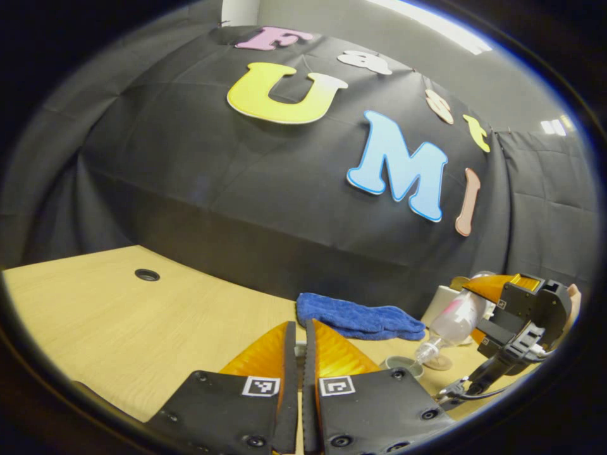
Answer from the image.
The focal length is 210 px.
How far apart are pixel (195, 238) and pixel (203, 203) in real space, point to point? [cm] The distance is about 10.5 cm.
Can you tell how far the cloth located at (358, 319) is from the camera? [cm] Its depth is about 40.7 cm.
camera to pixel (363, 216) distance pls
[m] Maybe 0.534 m.
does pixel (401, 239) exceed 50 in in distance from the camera Nope.
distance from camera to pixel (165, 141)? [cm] The camera is 43.1 cm from pixel (165, 141).
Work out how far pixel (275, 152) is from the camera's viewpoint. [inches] 19.3 in.
